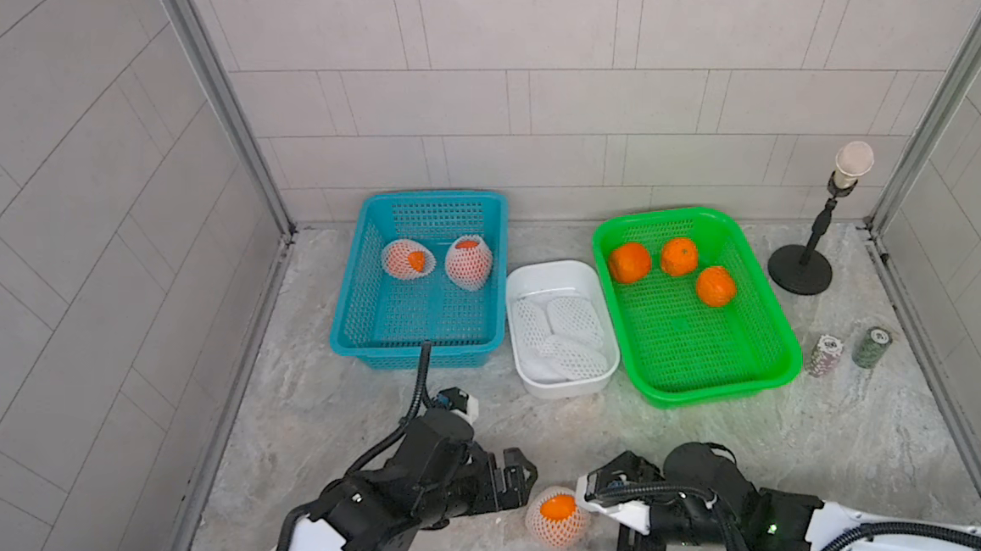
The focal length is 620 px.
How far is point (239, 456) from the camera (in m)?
0.913
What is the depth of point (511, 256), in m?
1.185
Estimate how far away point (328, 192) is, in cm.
119.8
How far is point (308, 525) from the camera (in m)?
0.546
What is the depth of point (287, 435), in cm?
93.4
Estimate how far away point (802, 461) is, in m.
0.918
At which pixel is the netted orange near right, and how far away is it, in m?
(630, 262), 1.081 m
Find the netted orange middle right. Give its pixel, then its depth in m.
(679, 256), 1.096 m
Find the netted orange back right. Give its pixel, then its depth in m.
(468, 259), 1.065 m
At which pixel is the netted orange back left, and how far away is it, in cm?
(408, 253), 107.6 cm
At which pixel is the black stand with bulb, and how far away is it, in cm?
(805, 269), 113.4 cm
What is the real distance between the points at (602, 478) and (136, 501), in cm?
62.9
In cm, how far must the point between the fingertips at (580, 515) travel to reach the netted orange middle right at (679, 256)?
50.1
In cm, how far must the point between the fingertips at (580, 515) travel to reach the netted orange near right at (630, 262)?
45.8
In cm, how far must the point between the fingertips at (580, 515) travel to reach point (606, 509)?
11.1
